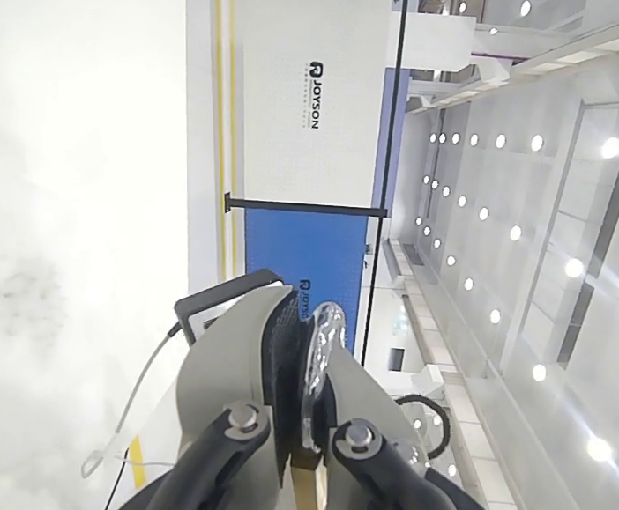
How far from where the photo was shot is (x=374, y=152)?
3061 mm

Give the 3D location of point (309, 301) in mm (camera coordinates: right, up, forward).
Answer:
(5, -374, 3388)

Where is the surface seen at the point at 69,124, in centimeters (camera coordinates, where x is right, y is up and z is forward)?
(-18.2, 9.8, 33.5)

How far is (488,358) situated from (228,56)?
8.148 metres

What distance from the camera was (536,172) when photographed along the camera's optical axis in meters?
8.615

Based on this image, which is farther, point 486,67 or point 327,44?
point 486,67

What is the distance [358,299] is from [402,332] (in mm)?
6638

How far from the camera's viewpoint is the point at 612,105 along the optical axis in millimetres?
7392

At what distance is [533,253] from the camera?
26.609 ft

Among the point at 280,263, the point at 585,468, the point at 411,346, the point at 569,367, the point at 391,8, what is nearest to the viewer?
the point at 391,8

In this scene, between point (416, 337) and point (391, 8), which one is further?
point (416, 337)

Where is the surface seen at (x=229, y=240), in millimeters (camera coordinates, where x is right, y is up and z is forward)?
(-611, 111, 3307)

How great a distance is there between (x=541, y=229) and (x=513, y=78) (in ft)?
11.368

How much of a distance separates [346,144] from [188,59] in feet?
3.755

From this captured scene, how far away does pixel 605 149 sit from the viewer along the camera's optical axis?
24.312ft

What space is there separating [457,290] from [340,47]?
26.514ft

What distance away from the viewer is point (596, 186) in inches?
292.58

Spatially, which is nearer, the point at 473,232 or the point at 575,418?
the point at 575,418

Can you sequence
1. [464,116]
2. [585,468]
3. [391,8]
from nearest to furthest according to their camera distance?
[391,8], [585,468], [464,116]

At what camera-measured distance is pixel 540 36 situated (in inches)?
334.66

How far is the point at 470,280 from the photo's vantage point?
32.071 feet

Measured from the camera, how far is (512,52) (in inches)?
346.52

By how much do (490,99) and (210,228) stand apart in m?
9.129
